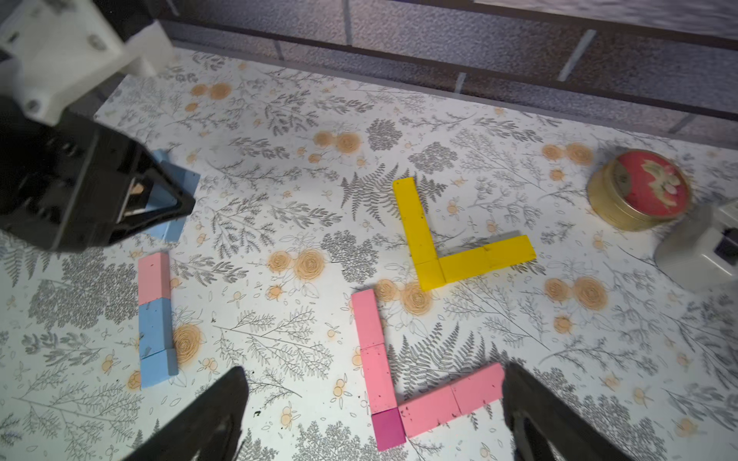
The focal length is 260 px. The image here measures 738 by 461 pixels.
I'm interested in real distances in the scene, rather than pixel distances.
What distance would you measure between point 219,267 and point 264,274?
0.065 meters

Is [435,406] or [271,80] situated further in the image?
[271,80]

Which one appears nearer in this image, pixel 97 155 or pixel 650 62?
pixel 97 155

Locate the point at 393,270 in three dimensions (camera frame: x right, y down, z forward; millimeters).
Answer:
(28, 47, 345)

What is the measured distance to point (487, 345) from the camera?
0.309 m

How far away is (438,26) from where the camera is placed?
1.342 ft

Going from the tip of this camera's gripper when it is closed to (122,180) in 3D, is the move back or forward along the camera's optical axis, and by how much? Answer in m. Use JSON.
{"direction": "forward", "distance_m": 0.057}

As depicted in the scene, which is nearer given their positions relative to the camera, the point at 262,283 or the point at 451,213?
the point at 262,283

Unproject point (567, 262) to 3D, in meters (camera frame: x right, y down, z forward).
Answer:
(0.257, 0.037, 0.342)

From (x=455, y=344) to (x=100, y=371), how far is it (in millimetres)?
426

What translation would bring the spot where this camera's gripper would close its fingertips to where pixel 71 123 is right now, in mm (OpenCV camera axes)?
(-164, -106, 45)

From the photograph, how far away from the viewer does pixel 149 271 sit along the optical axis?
0.337m

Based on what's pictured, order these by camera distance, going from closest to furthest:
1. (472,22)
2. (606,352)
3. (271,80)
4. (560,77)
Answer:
(606,352)
(472,22)
(560,77)
(271,80)

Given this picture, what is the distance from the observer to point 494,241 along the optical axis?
0.356 metres

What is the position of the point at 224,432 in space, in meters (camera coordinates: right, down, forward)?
(-0.048, 0.061, 0.084)

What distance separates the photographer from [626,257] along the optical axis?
34.3cm

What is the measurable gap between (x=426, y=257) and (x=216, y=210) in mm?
312

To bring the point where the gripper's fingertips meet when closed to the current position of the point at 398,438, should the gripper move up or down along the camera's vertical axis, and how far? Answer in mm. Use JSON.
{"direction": "down", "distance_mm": 147}

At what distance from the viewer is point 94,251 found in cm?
36.5

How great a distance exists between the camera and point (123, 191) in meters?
0.153

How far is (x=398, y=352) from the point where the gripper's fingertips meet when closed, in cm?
23.1

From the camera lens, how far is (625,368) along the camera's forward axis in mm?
296

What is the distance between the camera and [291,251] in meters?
0.359

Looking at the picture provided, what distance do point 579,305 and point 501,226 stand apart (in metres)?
0.127

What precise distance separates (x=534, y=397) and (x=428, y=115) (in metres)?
0.435

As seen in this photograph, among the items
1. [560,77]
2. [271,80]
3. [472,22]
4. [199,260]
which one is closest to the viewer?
[199,260]

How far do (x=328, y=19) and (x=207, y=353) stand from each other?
51.0 centimetres
